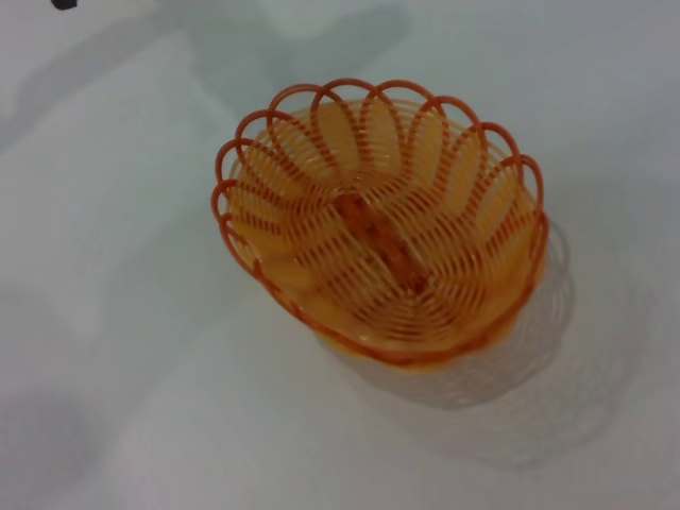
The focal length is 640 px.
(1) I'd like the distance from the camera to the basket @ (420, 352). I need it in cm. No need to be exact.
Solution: 28
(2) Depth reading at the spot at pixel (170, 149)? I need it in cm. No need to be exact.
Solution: 44
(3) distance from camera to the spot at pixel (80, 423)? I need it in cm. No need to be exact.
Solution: 31
